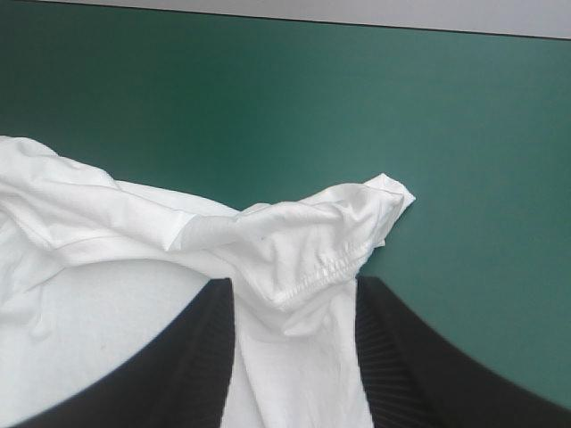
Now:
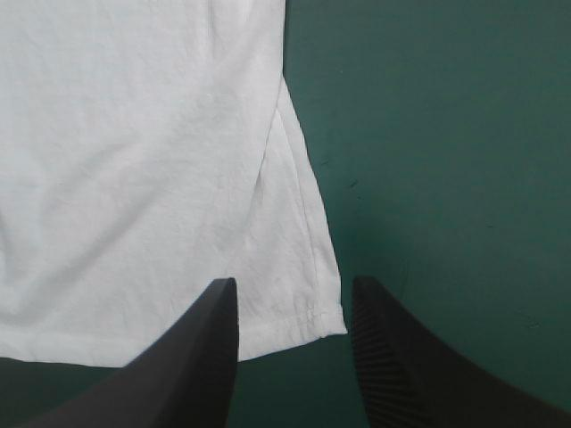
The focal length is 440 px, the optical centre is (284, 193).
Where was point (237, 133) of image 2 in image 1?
out of view
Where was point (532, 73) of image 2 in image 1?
out of view
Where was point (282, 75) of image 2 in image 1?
out of view
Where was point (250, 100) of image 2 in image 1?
out of view
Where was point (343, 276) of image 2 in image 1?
out of view
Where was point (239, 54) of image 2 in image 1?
out of view
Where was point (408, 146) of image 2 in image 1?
out of view
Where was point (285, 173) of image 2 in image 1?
out of view
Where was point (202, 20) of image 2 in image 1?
out of view
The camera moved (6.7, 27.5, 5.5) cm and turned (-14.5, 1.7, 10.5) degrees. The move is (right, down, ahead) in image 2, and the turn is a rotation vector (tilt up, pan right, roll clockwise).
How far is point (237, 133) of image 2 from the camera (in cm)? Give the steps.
Match in image 1: out of view, so can't triangulate
Depth by eye ≈ 29.0 cm
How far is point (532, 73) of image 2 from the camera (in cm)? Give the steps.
Match in image 1: out of view, so can't triangulate
Depth by eye ≈ 27.4 cm
